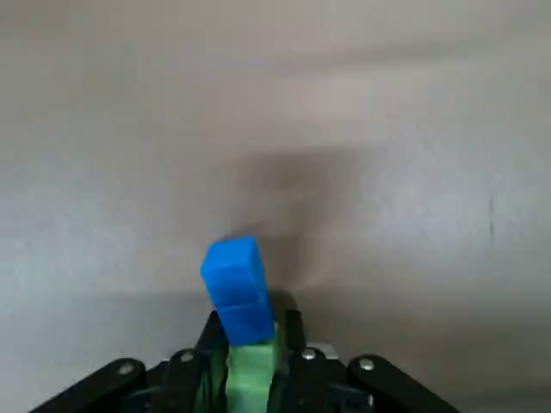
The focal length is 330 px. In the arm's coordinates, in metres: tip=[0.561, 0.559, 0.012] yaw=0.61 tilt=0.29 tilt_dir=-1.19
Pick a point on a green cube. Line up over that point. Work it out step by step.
Green cube: pixel (249, 370)
Where the gripper would land: (258, 324)
Gap right in the picture ≈ 0.000 m
Gap up in the picture ≈ 0.005 m (as if seen from straight overhead; perspective puts the point's pixel below the landing spot)
Picture right, in the arm's axes = (cos(yaw), sin(yaw)) = (cos(0.61), sin(0.61)) = (0.820, 0.573)
Picture up, in the arm's axes = (-sin(yaw), cos(yaw)) = (-0.573, 0.820)
Move = gap right × picture right + gap up × picture up = 0.000 × (0.820, 0.573) + 0.005 × (-0.573, 0.820) = (-0.003, 0.004) m
Goal = tip + move = (0.561, 0.559) + (-0.003, 0.004) = (0.558, 0.563) m
Distance to move = √((-0.003)² + 0.004²) = 0.005 m
Lined up already (within 0.02 m)? 0.005 < 0.02, so yes
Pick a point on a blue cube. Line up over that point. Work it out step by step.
Blue cube: pixel (237, 289)
Where the gripper would land: (258, 324)
Gap right in the picture ≈ -0.004 m
Gap up in the picture ≈ 0.037 m
Picture right, in the arm's axes = (cos(yaw), sin(yaw)) = (cos(0.61), sin(0.61)) = (0.820, 0.573)
Picture up, in the arm's axes = (-sin(yaw), cos(yaw)) = (-0.573, 0.820)
Move = gap right × picture right + gap up × picture up = -0.004 × (0.820, 0.573) + 0.037 × (-0.573, 0.820) = (-0.024, 0.028) m
Goal = tip + move = (0.561, 0.559) + (-0.024, 0.028) = (0.537, 0.587) m
Distance to move = √((-0.024)² + 0.028²) = 0.037 m
Lined up already (within 0.02 m)? 0.037 ≥ 0.02, so no
